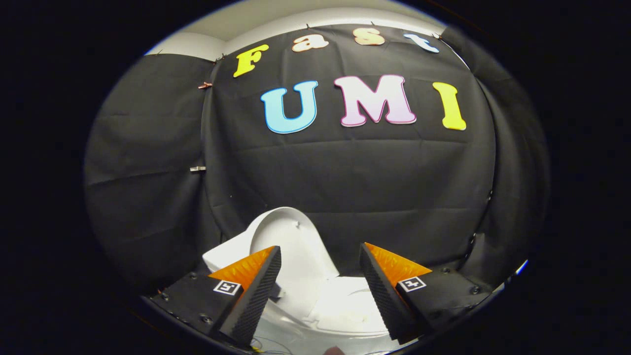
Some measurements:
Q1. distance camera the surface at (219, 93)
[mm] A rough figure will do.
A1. 762 mm

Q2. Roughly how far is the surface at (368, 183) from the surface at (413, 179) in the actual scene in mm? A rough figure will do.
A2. 216 mm

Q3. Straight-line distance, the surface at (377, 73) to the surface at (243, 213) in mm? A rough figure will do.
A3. 1184 mm

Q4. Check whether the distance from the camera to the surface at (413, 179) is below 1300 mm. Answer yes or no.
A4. Yes

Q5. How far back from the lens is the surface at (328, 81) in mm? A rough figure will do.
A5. 613 mm

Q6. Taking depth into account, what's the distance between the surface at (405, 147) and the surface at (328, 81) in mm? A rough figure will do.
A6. 502 mm

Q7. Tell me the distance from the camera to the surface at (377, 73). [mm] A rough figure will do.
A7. 550 mm

